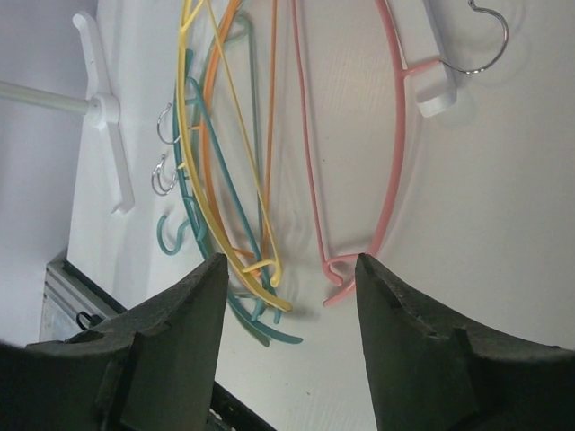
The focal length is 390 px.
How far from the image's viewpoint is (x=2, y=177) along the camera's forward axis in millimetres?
718

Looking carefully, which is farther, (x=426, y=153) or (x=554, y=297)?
(x=426, y=153)

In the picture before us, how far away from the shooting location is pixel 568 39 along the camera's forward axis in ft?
0.896

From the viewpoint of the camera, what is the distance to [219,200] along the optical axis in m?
0.501

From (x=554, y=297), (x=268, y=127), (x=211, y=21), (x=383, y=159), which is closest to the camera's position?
(x=554, y=297)

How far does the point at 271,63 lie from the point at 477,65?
20.9 centimetres

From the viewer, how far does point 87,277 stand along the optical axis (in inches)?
28.80

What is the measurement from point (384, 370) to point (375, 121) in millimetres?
298

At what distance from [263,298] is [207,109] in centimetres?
24.8

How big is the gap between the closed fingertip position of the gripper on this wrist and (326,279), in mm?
264

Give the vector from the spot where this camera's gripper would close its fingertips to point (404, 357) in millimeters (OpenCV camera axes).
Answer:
(24, 15, -64)

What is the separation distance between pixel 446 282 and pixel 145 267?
45.2 centimetres

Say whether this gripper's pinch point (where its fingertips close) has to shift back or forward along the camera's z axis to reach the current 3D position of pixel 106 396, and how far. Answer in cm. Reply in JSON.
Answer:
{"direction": "back", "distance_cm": 9.4}

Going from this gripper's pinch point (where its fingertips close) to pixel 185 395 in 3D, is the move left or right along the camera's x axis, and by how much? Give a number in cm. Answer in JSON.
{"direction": "left", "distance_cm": 2.6}

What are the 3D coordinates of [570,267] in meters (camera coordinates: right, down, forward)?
(0.208, 0.038, 0.276)

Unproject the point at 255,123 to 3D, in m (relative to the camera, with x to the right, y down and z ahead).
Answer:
(-0.037, -0.108, 0.456)

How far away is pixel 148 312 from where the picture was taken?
0.296ft

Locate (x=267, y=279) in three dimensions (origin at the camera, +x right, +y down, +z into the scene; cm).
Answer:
(-2.2, 7.3, 43.9)

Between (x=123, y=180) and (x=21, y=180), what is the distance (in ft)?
0.888

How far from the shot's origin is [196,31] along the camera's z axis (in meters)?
0.520

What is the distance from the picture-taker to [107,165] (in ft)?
2.092

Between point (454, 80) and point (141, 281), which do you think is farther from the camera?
point (141, 281)

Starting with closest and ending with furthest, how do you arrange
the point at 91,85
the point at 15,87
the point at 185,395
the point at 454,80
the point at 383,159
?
the point at 185,395 → the point at 454,80 → the point at 383,159 → the point at 15,87 → the point at 91,85

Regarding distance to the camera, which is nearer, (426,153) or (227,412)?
(426,153)

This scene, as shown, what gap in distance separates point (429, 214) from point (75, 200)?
0.668 meters

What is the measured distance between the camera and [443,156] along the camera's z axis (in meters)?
0.329

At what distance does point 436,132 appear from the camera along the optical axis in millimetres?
332
